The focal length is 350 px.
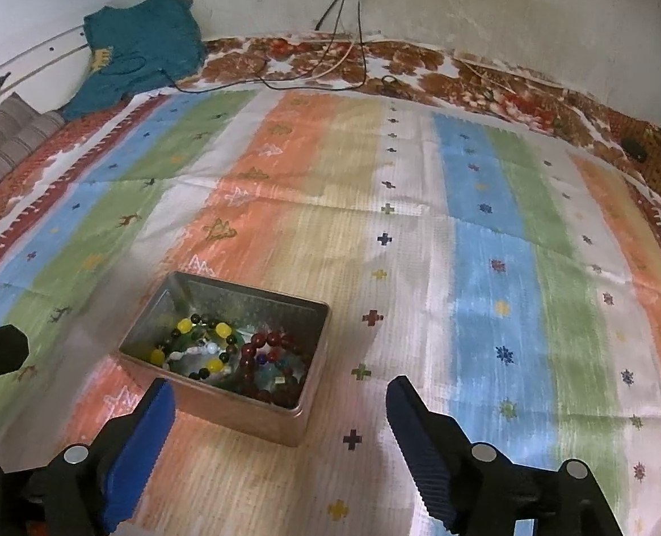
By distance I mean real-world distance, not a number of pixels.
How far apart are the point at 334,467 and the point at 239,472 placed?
0.070 meters

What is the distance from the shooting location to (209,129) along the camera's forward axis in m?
0.583

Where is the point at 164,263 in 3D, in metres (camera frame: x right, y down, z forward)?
(-0.180, -0.007, 0.350)

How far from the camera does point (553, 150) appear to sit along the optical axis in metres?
0.640

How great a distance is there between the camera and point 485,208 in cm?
45.7

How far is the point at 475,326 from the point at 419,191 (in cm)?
21.5

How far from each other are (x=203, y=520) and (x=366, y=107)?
71.0 centimetres

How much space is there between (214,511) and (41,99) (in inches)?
45.93

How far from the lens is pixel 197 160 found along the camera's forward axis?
509 millimetres

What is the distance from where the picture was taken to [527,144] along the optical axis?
635 millimetres

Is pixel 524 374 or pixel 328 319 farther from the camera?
pixel 524 374

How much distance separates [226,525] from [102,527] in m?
0.186

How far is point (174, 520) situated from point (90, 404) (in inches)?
5.07

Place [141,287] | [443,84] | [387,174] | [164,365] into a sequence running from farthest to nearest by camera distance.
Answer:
[443,84]
[387,174]
[141,287]
[164,365]

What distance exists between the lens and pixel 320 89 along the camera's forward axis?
73.0 centimetres

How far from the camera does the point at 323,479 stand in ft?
0.712

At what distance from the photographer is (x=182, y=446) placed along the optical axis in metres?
0.224

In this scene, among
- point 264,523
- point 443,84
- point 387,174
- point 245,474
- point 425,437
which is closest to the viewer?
point 425,437

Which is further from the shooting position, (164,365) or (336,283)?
(336,283)

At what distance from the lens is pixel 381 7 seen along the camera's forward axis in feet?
2.692

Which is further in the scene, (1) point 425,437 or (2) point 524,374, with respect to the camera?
(2) point 524,374

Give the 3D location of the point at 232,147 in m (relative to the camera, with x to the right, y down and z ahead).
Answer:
(-0.155, -0.203, 0.537)

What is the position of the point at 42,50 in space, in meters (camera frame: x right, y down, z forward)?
(-0.858, -0.730, 0.646)
